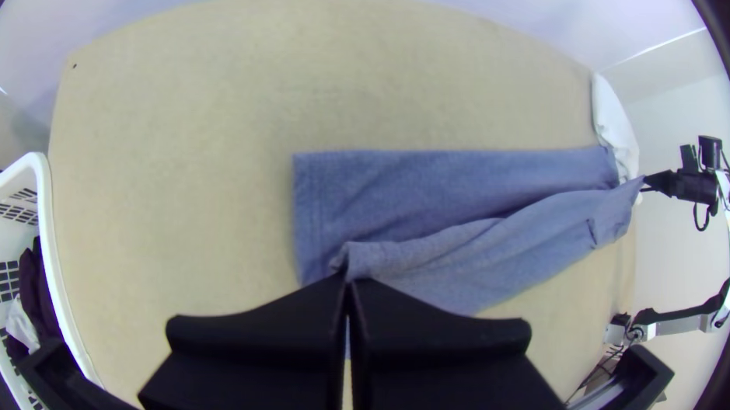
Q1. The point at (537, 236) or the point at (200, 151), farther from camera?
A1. the point at (537, 236)

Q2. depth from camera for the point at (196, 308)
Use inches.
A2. 6.9 in

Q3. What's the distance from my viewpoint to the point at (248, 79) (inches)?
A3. 8.0 in

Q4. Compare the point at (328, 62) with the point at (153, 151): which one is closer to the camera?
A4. the point at (153, 151)

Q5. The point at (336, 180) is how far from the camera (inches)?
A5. 8.3 in

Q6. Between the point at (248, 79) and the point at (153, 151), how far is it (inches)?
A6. 4.2 in

